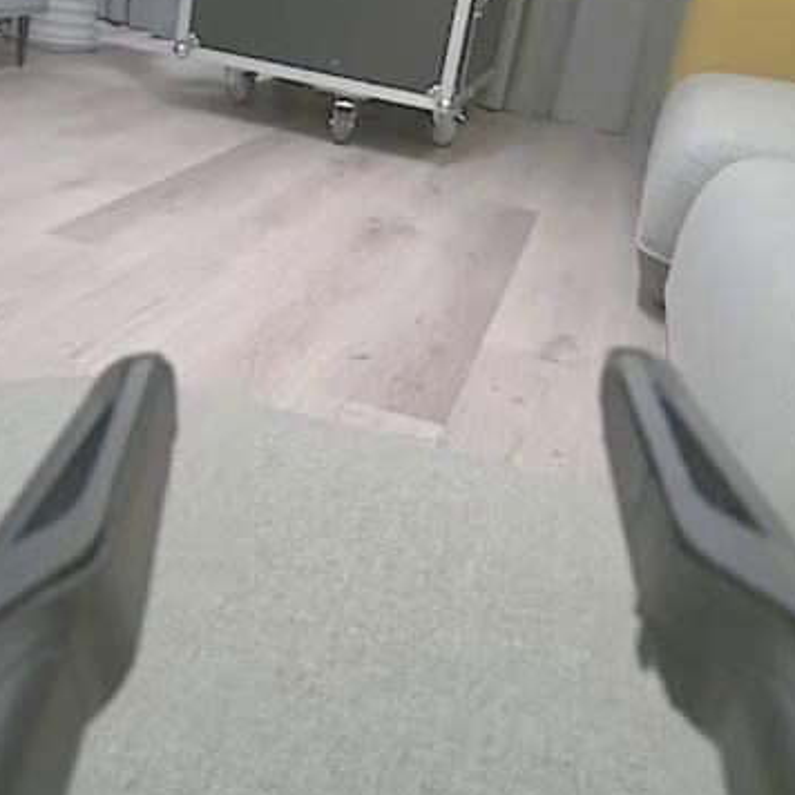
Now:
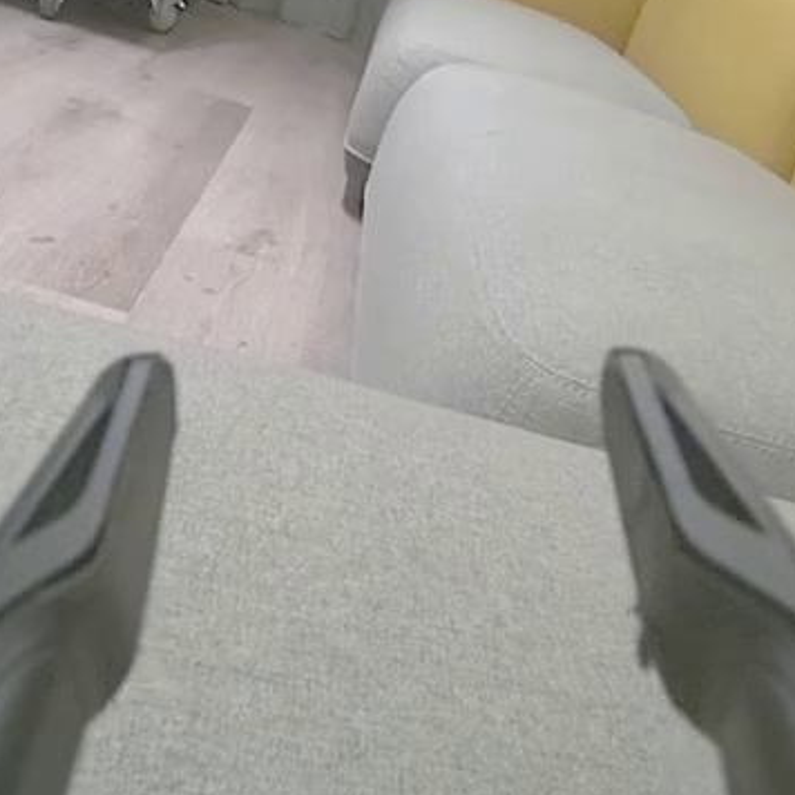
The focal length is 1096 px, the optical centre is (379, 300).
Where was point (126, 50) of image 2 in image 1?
[412, 166]
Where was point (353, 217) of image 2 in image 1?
[653, 318]
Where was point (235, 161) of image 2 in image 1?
[528, 268]
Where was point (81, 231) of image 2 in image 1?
[394, 347]
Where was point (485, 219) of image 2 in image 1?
out of view
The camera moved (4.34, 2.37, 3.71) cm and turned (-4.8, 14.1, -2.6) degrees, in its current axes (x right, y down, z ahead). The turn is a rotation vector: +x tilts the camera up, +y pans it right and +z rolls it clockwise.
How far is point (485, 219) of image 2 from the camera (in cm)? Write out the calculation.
Match in image 1: out of view, so can't triangulate
Estimated depth: about 89.4 cm
